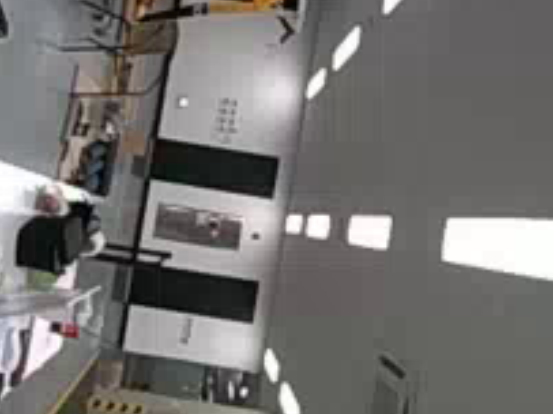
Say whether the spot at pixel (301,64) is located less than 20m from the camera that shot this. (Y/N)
Y
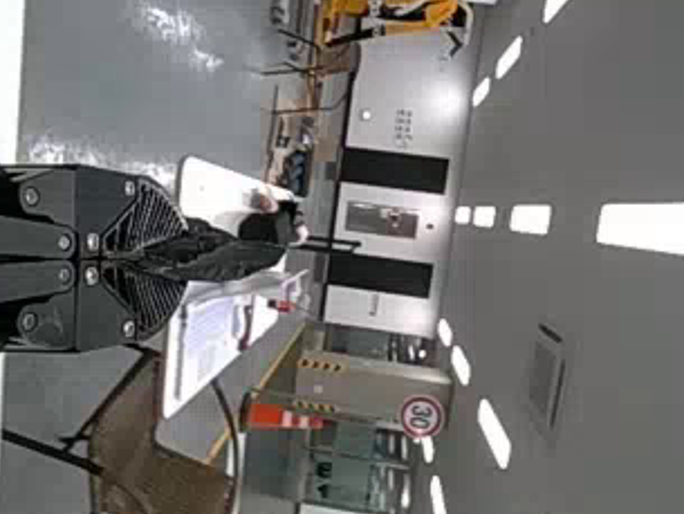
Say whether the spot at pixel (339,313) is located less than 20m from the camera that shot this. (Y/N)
Y
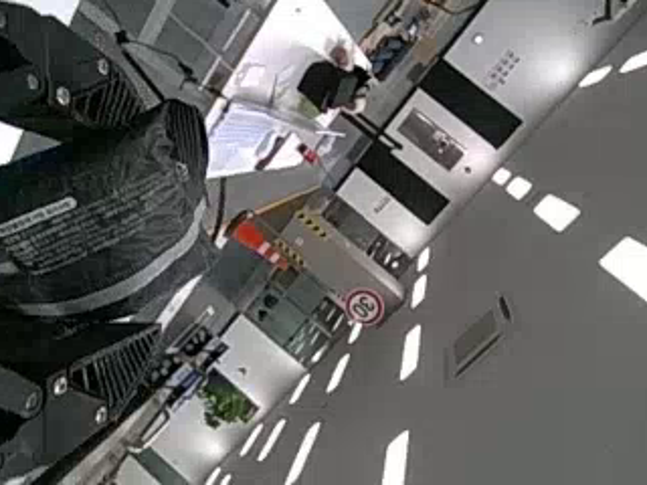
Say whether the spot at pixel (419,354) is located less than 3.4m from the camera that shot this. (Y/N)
N
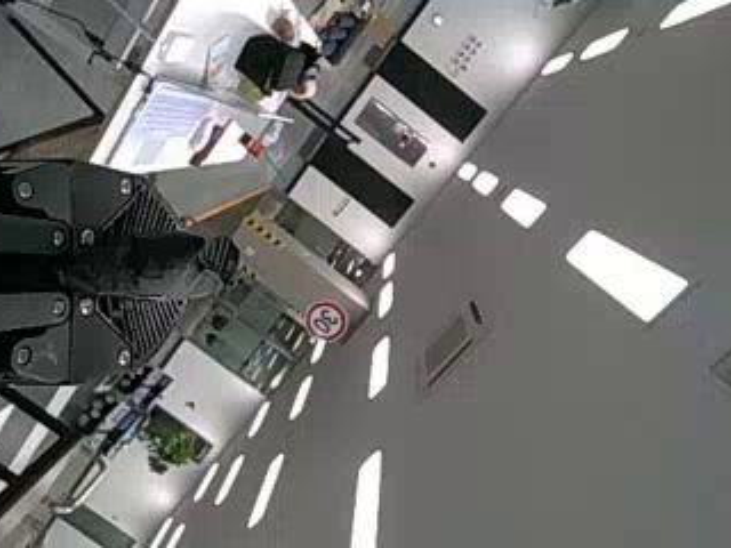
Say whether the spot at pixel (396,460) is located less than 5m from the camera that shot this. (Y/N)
Y
